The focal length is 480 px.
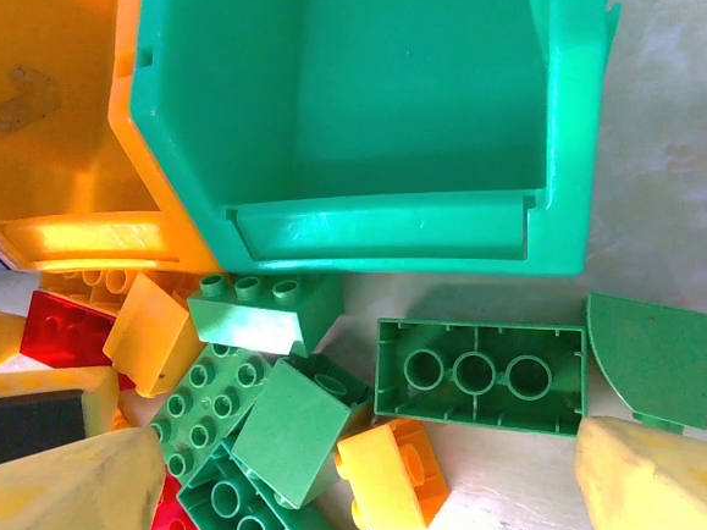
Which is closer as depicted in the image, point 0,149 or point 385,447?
point 385,447

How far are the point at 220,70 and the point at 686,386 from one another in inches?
6.55

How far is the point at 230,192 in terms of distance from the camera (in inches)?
6.38

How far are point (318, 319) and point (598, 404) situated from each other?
97mm

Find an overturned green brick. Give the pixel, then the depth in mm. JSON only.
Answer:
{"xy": [478, 375], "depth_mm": 152}

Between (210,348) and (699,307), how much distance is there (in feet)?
0.552

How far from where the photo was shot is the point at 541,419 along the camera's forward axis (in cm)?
14.2

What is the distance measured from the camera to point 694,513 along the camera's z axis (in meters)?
0.061

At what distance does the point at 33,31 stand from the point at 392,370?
0.228 metres

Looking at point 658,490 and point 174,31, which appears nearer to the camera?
point 658,490

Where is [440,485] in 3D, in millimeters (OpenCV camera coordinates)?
(29, 73, 157)

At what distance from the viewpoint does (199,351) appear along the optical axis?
0.638 ft

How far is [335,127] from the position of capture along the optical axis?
0.646 feet

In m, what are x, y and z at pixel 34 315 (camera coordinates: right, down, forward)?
(-0.155, 0.025, 0.231)

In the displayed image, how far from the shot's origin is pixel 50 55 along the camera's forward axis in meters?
0.230

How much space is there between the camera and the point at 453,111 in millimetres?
179

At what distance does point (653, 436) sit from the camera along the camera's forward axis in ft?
0.261

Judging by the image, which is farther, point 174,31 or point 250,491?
point 250,491
